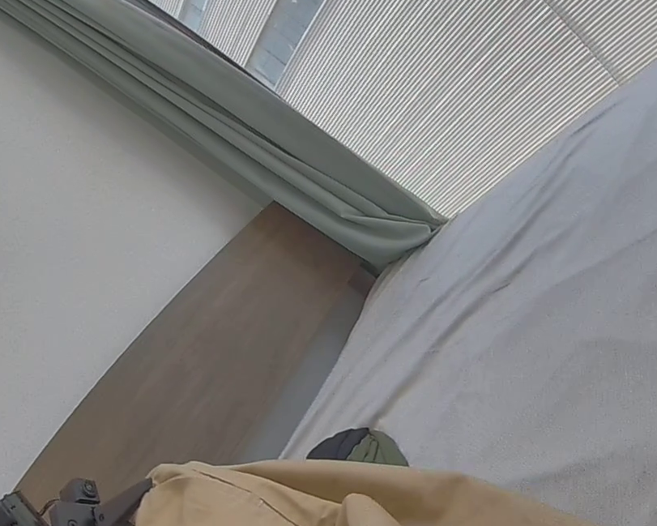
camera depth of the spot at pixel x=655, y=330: 0.31 m
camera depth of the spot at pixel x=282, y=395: 1.16 m
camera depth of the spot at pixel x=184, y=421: 0.98 m
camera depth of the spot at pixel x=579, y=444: 0.29 m
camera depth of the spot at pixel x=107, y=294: 1.13 m
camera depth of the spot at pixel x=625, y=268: 0.41 m
